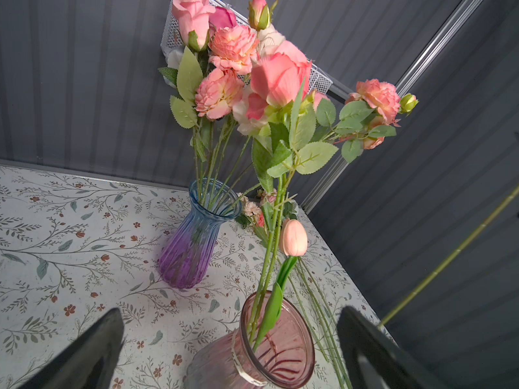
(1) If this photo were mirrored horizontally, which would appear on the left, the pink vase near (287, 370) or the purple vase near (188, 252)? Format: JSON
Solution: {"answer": "the pink vase"}
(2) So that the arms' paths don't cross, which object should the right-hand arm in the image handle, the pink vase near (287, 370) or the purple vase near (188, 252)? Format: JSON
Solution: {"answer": "the pink vase"}
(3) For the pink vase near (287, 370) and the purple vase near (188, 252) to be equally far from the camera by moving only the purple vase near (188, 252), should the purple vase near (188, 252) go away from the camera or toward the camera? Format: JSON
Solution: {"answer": "toward the camera"}
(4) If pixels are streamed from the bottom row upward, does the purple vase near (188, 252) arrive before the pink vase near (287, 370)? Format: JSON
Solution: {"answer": "no"}
